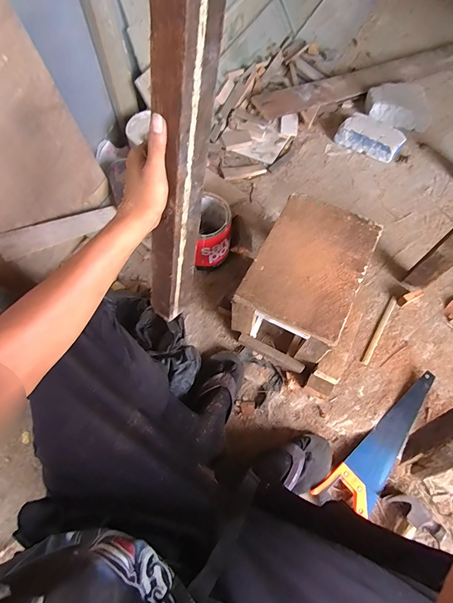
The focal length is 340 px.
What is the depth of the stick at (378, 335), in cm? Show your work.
Endpoints: (394, 297), (362, 364)
Real span ~ 19.8 cm
Span in pixels = sqrt((394 - 362)**2 + (364 - 297)**2) = 74 px
Distance from the camera = focal length * real span / span in pixels = 340 * 19.8 / 74 = 91.0 cm
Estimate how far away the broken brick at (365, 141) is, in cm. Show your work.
Endpoints: (340, 124), (399, 151)
Real span ~ 22.2 cm
Span in pixels = sqrt((399 - 340)**2 + (151 - 124)**2) = 65 px
Distance from the camera = focal length * real span / span in pixels = 340 * 22.2 / 65 = 116.1 cm
